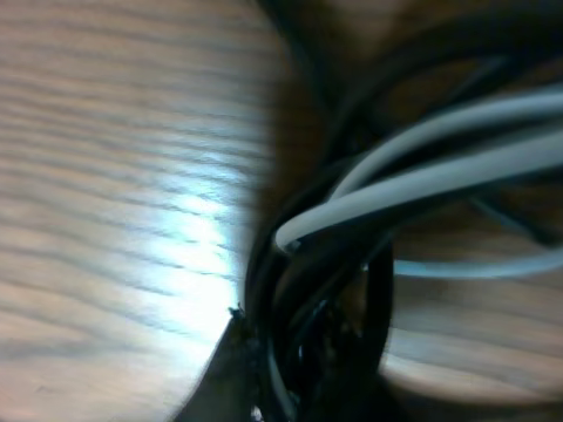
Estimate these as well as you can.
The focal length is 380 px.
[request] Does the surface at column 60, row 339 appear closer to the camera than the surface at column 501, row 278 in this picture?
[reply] No
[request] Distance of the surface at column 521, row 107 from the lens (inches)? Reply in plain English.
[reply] The surface at column 521, row 107 sits 2.7 inches from the camera.
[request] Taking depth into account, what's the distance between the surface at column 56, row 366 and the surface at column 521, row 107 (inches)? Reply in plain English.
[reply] The straight-line distance between the surface at column 56, row 366 and the surface at column 521, row 107 is 5.5 inches.
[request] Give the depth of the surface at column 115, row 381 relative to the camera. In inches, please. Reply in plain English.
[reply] From the viewpoint of this photo, the surface at column 115, row 381 is 4.5 inches away.
